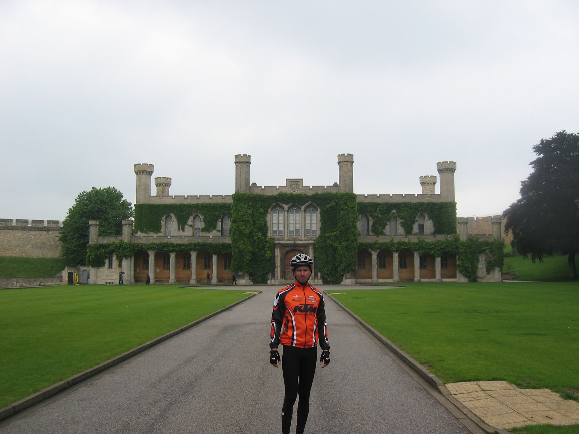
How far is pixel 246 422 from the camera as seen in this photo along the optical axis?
664 cm

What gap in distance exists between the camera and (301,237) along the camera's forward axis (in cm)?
5169

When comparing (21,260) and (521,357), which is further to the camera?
(21,260)

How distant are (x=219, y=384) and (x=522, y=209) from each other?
50.2 metres

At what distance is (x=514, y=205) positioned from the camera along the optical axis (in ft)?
173

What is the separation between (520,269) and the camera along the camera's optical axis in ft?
202

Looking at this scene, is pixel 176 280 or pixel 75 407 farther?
pixel 176 280

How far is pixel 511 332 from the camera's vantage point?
1397 cm

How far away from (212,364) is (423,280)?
4502 cm

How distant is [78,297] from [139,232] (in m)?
28.2

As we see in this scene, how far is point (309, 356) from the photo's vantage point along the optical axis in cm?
593

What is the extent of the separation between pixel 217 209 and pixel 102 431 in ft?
162

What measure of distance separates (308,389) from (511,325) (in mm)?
11833

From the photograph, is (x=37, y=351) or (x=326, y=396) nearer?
(x=326, y=396)

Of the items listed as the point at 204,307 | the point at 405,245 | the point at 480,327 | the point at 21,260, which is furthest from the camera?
the point at 21,260

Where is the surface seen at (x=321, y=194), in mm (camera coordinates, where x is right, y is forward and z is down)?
(3458, 51750, -2470)

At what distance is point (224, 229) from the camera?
2199 inches

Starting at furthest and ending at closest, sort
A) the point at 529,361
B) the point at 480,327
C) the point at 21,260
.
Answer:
the point at 21,260
the point at 480,327
the point at 529,361

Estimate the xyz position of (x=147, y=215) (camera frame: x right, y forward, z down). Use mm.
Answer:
(-16931, 56344, -194)

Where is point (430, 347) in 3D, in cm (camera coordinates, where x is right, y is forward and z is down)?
(345, 1162, 321)

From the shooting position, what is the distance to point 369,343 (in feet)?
43.3

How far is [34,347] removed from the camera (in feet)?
39.2

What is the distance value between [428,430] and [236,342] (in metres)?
7.86
